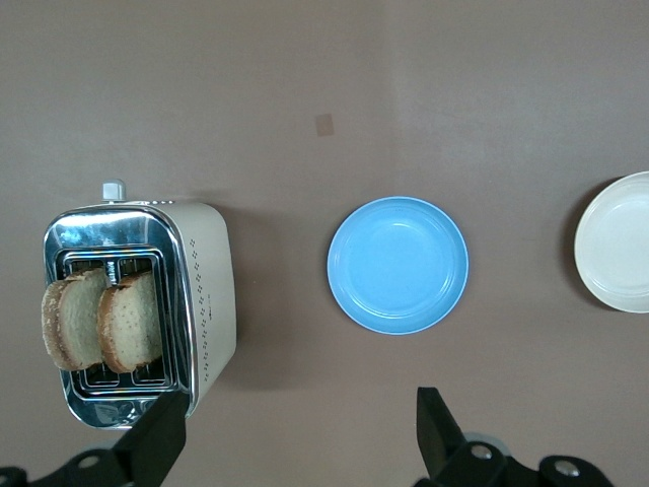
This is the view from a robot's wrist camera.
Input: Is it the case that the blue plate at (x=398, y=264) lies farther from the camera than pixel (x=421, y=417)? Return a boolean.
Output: true
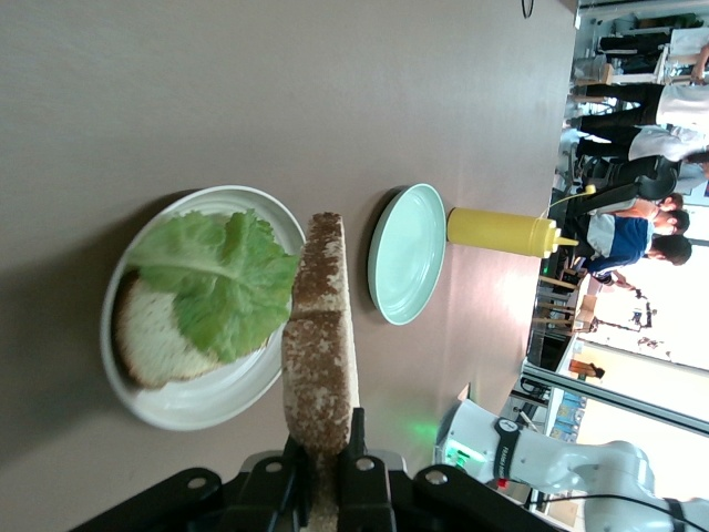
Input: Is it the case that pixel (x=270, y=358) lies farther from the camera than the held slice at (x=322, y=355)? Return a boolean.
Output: true
